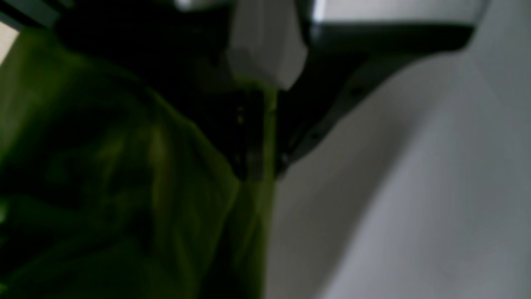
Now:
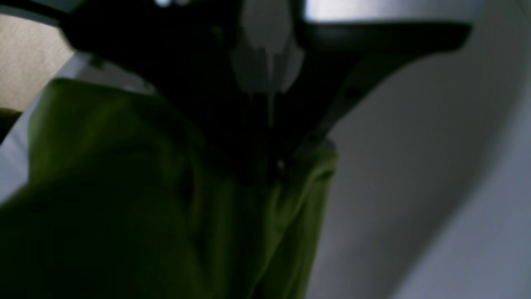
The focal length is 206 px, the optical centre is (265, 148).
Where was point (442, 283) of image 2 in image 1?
[378, 208]
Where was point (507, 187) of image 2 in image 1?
[411, 129]
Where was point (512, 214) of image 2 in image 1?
[420, 148]
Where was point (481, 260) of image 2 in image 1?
[404, 185]
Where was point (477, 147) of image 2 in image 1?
[384, 103]
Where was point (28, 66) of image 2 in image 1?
out of view
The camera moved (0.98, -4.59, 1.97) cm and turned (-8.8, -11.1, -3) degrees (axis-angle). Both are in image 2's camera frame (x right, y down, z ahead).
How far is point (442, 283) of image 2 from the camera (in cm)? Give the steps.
In image 1: (378, 208)
Lens distortion: too large to triangulate
Estimated depth ≈ 11.2 cm
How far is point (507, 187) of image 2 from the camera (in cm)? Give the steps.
In image 1: (411, 129)
Lens distortion: too large to triangulate
Estimated depth ≈ 10.2 cm
